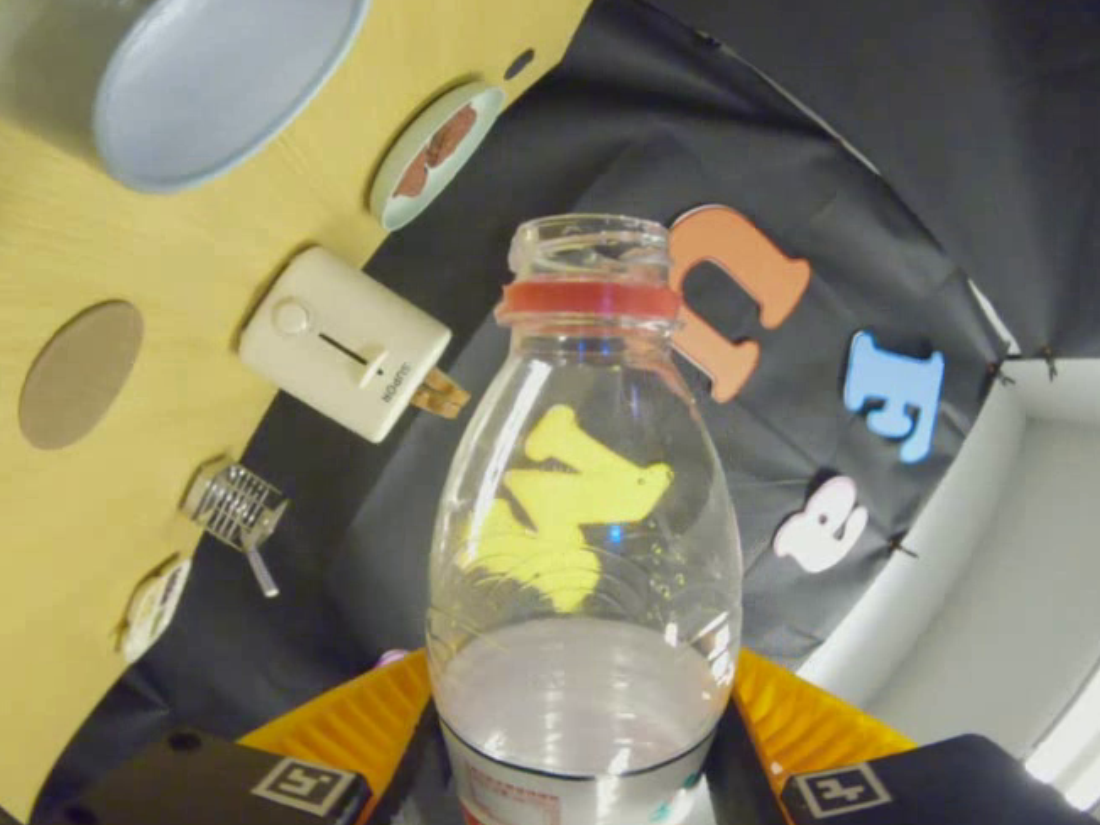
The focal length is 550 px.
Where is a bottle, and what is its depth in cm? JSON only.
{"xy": [585, 536], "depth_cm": 8.4}
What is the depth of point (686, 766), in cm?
8.5
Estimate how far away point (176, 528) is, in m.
0.467
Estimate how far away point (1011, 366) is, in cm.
126.7
